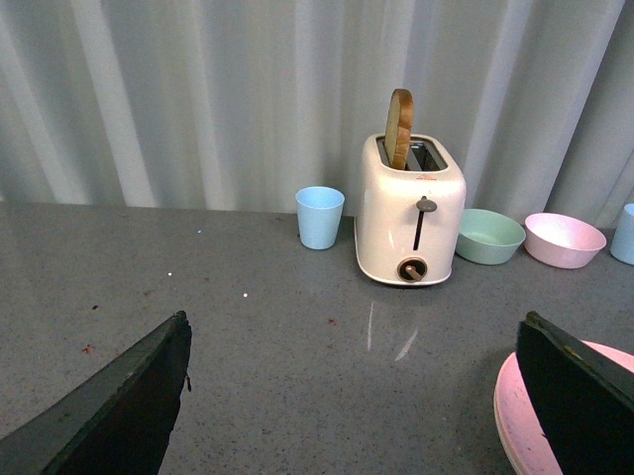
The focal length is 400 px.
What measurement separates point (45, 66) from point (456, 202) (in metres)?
0.68

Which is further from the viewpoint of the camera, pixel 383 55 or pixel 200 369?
pixel 383 55

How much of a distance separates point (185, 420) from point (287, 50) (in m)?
0.52

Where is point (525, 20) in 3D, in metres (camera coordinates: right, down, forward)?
(0.302, -0.323, 0.565)

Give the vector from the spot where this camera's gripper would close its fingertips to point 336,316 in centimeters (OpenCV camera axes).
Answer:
(1.6, 7.2, 40.5)

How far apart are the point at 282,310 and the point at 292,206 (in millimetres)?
277

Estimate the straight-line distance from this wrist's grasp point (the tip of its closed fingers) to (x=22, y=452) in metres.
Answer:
0.07

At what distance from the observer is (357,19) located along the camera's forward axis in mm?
594

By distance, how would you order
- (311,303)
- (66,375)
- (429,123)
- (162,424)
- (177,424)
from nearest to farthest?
(162,424)
(177,424)
(66,375)
(311,303)
(429,123)

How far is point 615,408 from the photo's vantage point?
7.0 centimetres

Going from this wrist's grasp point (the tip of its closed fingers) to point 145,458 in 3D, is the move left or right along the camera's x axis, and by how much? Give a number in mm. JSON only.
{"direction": "left", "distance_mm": 43}

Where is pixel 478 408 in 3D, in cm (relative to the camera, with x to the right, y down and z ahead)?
(16.3, 16.6, 39.4)

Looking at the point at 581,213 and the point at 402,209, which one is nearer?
the point at 402,209

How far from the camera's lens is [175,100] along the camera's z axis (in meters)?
0.67

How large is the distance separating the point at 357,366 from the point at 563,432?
14.46 inches

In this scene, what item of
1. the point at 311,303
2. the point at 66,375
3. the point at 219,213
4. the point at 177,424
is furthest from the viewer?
the point at 219,213

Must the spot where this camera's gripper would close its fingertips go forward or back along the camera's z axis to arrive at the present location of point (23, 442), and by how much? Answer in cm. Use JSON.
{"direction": "back", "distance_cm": 4.3}

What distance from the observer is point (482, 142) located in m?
0.66

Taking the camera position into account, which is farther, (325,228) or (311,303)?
(325,228)

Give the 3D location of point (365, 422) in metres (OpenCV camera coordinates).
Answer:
(0.047, 0.172, 0.378)

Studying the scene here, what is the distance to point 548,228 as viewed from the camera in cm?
67.4

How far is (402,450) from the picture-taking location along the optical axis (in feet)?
1.16

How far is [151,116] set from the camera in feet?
2.23

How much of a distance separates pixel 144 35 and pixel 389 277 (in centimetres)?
53.2

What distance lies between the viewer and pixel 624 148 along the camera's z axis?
63.2 centimetres

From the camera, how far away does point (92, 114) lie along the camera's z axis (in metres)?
0.69

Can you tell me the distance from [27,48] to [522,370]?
0.79m
